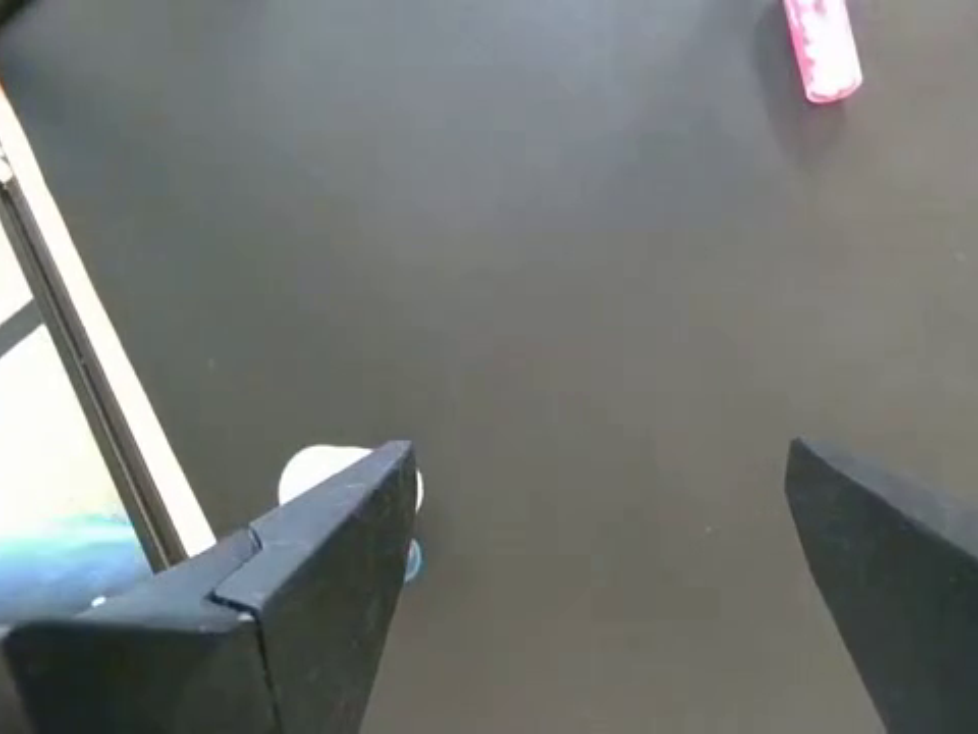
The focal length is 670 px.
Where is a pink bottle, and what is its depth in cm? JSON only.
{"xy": [828, 82], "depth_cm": 27.5}
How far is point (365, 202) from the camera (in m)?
0.33
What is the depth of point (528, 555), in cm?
28.2
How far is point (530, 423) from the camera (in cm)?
29.3
